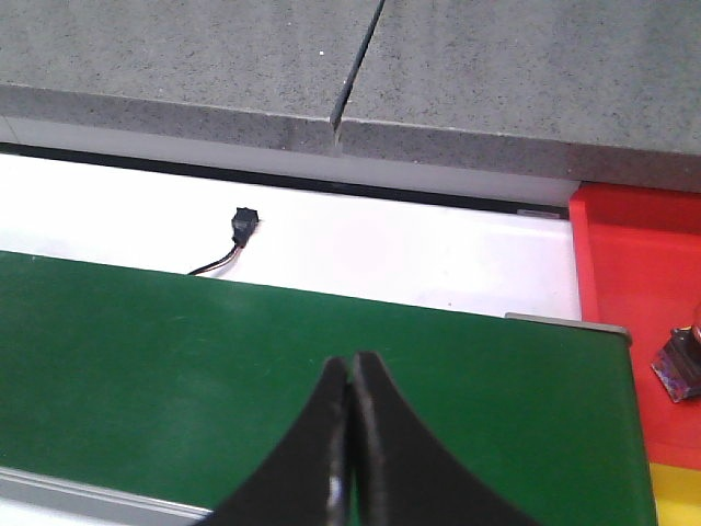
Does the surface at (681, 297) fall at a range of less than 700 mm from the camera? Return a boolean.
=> true
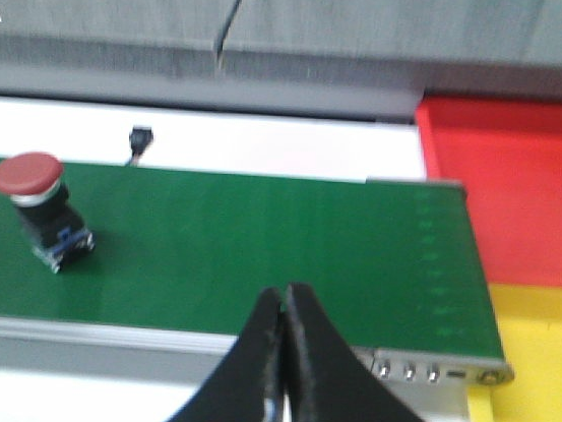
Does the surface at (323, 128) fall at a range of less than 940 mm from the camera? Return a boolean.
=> true
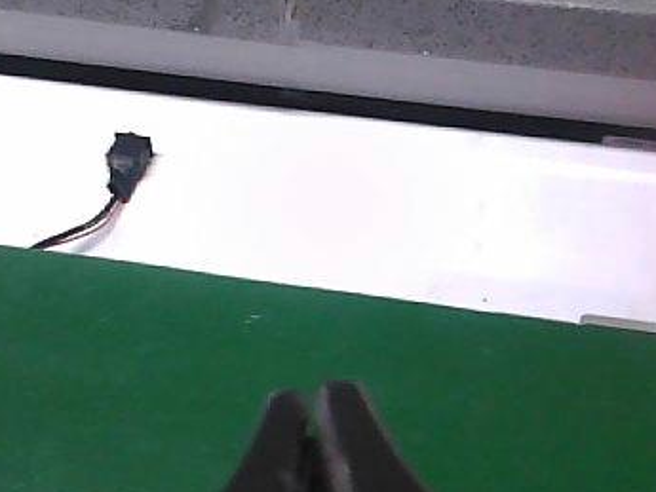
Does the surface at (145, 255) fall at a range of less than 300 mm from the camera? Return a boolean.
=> false
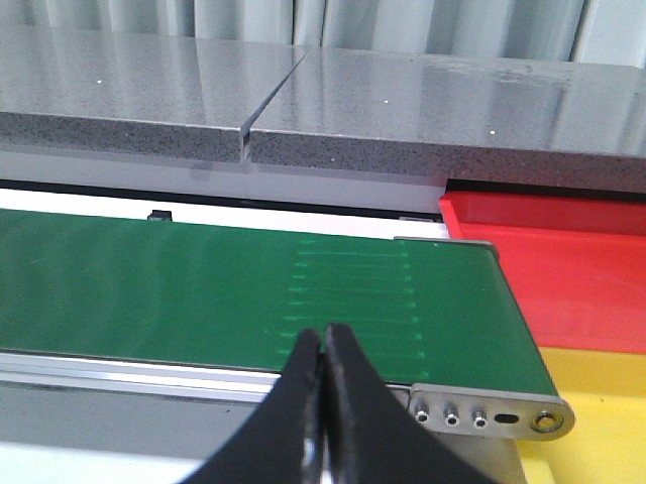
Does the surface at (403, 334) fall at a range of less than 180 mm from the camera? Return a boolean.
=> false
